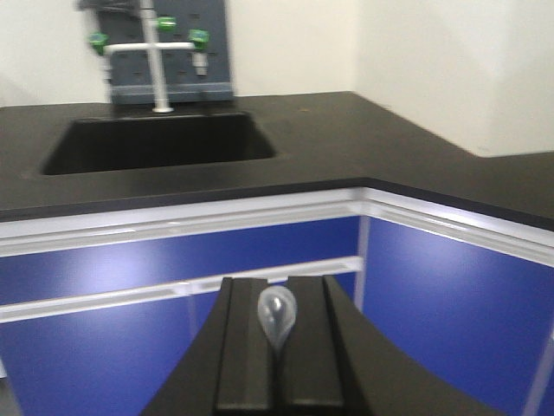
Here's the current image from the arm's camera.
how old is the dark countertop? i can't tell its age from a photo.
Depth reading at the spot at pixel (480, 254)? 80.6 centimeters
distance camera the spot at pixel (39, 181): 84.2 centimeters
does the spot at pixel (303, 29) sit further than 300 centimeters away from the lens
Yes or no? no
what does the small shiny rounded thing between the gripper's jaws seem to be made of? it looks like shiny metal, though i can't be certain.
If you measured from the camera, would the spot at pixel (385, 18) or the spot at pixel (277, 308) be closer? the spot at pixel (277, 308)
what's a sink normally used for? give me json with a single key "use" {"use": "washing things and draining away water"}
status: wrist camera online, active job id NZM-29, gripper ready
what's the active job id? the active job id is NZM-29.
